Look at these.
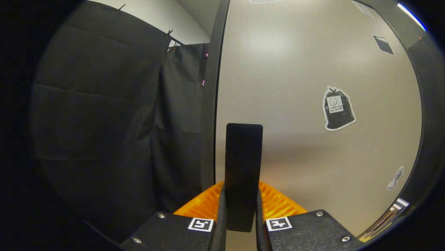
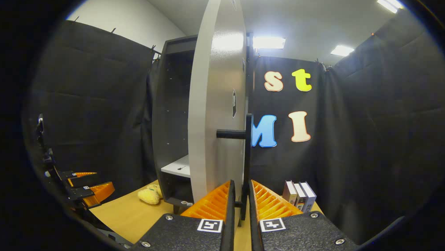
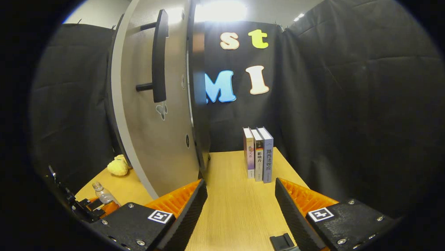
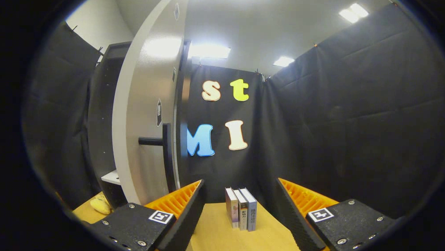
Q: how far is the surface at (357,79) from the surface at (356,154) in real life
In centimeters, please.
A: Approx. 41.2 centimetres
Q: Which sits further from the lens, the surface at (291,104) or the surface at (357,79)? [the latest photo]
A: The surface at (291,104)
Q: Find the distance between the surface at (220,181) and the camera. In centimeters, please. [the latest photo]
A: Approx. 104.1 centimetres
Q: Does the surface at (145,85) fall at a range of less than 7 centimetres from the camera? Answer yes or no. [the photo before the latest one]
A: No
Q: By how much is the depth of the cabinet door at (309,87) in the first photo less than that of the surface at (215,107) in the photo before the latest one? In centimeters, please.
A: 94.0 centimetres
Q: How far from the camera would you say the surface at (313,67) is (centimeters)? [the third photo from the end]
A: Approx. 110.5 centimetres
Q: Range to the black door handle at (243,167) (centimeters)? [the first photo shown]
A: Approx. 11.8 centimetres
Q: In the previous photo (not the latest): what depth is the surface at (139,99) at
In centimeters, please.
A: Approx. 16.3 centimetres
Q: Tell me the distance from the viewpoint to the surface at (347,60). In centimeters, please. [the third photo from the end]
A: Approx. 64.6 centimetres
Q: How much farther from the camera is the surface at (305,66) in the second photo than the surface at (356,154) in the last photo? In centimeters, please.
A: 71.2 centimetres
